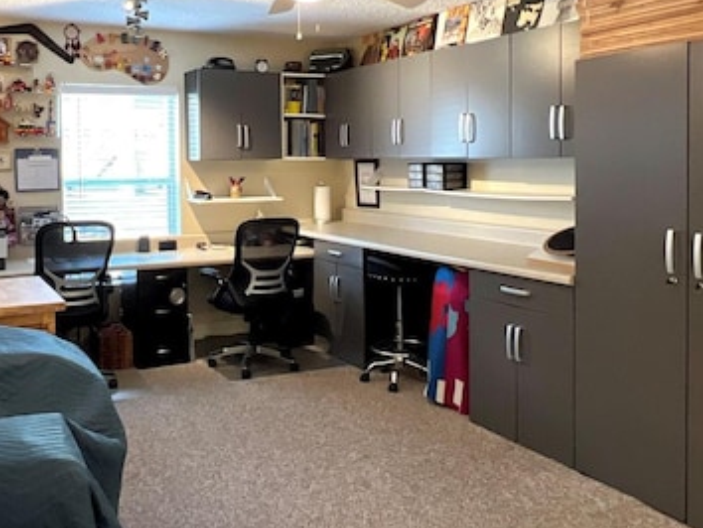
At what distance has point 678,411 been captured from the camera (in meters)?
3.13

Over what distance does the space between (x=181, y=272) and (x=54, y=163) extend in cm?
120

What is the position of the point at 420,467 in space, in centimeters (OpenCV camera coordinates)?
(31, 95, 360)

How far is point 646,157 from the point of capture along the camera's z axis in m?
3.12

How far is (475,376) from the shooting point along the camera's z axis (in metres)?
4.11

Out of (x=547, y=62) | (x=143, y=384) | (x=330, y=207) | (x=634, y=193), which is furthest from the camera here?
(x=330, y=207)

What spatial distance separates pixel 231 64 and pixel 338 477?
3.34m

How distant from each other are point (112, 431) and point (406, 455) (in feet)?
6.32

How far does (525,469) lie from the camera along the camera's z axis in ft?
11.8

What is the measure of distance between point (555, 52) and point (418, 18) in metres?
1.52

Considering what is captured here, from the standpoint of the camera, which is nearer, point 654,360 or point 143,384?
point 654,360

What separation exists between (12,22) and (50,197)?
125 cm

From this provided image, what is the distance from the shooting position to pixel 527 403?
150 inches

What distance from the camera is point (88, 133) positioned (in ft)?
17.0

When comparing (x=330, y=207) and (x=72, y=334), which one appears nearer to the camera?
(x=72, y=334)

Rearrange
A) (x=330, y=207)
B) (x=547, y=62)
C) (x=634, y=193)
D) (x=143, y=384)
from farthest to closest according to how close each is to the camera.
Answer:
1. (x=330, y=207)
2. (x=143, y=384)
3. (x=547, y=62)
4. (x=634, y=193)

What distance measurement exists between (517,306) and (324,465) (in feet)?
4.04

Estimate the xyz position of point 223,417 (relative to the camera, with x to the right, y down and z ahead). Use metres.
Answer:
(-0.73, 0.86, 4.17)

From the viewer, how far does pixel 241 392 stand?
4624 mm

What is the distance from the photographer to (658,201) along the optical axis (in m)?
3.10

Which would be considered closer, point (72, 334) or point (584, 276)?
point (584, 276)

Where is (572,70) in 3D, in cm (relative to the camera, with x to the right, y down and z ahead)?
(112, -100, 379)

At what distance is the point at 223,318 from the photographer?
590 centimetres
